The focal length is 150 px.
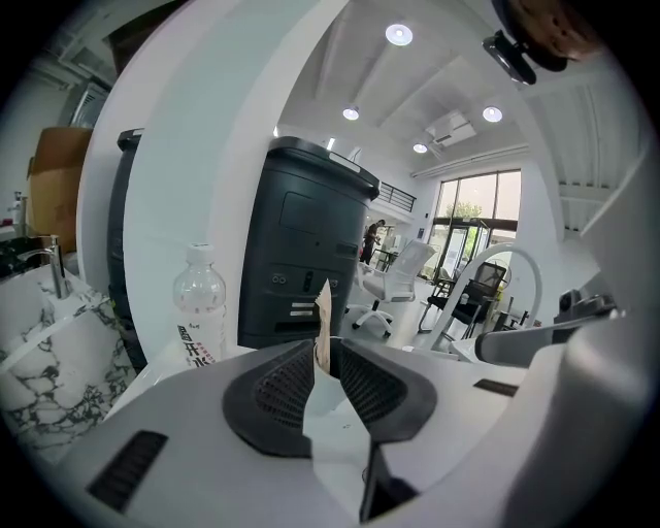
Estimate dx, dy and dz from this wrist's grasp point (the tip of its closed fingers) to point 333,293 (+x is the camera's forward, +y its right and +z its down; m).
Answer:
(0.567, 0.021, 0.072)

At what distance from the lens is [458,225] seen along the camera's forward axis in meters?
4.344

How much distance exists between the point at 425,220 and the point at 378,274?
5696 millimetres

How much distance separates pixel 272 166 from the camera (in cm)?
44.2

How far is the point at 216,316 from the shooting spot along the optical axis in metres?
0.151

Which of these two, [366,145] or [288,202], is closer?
[288,202]

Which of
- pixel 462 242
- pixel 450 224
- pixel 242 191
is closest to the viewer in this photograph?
pixel 242 191

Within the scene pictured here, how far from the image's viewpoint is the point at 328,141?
4.573 meters

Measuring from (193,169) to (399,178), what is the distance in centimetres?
678.3

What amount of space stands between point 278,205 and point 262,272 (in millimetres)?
233

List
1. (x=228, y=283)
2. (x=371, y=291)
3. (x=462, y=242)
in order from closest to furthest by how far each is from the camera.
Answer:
(x=228, y=283)
(x=371, y=291)
(x=462, y=242)

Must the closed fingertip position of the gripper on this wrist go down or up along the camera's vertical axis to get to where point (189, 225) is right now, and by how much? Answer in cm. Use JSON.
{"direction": "up", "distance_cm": 11.4}

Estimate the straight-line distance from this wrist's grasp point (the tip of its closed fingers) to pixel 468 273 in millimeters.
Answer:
227

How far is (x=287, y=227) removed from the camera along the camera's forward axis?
50.6 cm

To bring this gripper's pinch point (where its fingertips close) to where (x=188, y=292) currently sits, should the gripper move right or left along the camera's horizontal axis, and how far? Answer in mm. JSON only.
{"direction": "left", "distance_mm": 153}

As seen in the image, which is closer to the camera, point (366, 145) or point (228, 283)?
point (228, 283)

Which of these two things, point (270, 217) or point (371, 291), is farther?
point (371, 291)

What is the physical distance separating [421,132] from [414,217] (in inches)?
126.80

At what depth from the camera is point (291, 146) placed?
0.396 meters

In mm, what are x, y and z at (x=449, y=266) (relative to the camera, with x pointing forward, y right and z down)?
(4545, 4190, 57)

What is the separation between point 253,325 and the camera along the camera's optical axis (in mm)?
545

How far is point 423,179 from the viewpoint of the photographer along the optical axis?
5.405 metres

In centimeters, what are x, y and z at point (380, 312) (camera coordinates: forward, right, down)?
(154.5, 55.6, 50.5)

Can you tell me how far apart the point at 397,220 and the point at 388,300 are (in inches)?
232.88

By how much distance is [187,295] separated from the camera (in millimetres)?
130

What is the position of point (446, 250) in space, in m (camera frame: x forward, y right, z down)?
(4.745, 4.236, -0.529)

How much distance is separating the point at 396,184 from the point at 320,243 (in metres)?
6.310
